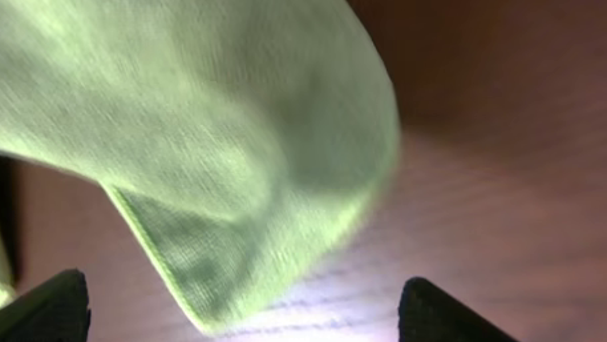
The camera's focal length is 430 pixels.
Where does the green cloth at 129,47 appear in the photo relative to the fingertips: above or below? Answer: above
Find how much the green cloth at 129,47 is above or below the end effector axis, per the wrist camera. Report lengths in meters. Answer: up: 0.041m
